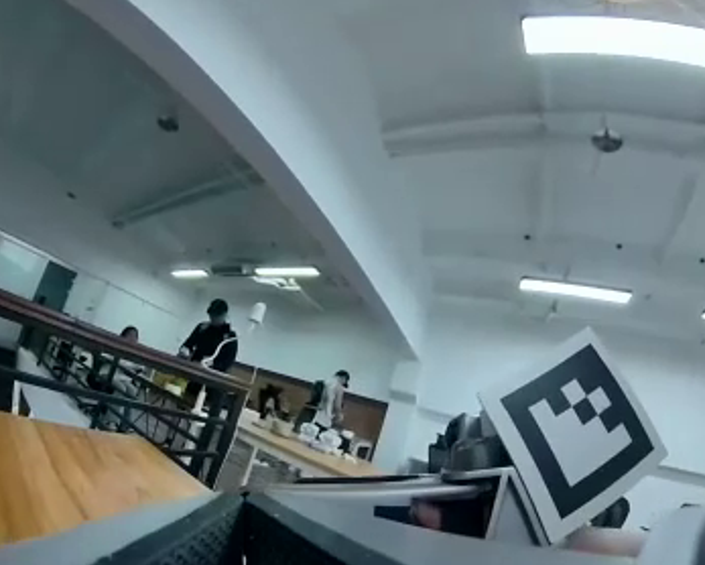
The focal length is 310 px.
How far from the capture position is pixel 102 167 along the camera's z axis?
3627mm

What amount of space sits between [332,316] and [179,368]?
4568 millimetres

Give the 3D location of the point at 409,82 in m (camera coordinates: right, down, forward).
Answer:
(0.556, -1.650, 2.527)

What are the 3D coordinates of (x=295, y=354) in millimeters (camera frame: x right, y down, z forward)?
(-984, 1294, 5392)

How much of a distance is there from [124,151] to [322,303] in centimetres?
409.1

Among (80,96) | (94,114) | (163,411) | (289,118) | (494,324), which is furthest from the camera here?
(494,324)

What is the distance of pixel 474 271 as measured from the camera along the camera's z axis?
4407 millimetres

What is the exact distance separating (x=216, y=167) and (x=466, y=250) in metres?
3.30

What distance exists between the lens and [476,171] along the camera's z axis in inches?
123.06

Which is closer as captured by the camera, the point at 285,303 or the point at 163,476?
the point at 163,476

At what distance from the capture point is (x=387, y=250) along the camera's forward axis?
3148 millimetres

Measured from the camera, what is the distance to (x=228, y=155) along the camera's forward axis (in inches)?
134.14

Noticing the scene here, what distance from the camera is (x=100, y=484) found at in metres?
0.28

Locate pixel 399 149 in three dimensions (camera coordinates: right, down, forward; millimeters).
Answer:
(477, -1241, 2983)

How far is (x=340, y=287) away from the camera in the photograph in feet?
17.81

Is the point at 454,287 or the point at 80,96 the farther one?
the point at 454,287

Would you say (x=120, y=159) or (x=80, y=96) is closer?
(x=80, y=96)

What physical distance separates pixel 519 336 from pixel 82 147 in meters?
6.78

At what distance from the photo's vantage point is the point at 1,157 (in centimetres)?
290.1

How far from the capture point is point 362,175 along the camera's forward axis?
2611 mm

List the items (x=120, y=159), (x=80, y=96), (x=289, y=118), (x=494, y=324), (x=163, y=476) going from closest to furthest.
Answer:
(x=163, y=476) → (x=289, y=118) → (x=80, y=96) → (x=120, y=159) → (x=494, y=324)

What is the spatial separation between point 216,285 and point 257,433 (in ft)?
18.03

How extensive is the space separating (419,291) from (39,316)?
4.21 meters
